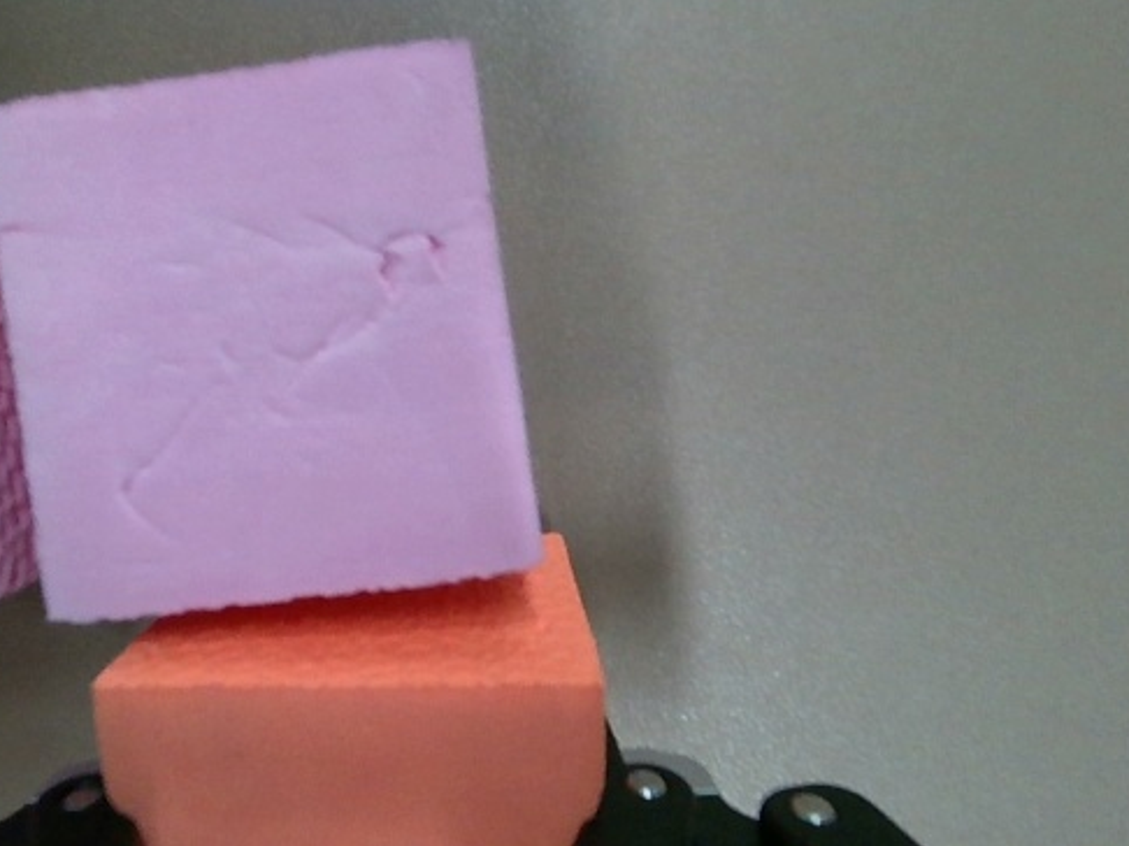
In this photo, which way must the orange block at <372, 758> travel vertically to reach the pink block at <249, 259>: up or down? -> up
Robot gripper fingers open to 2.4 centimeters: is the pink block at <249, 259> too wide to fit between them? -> yes
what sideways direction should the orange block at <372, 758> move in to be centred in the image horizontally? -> right
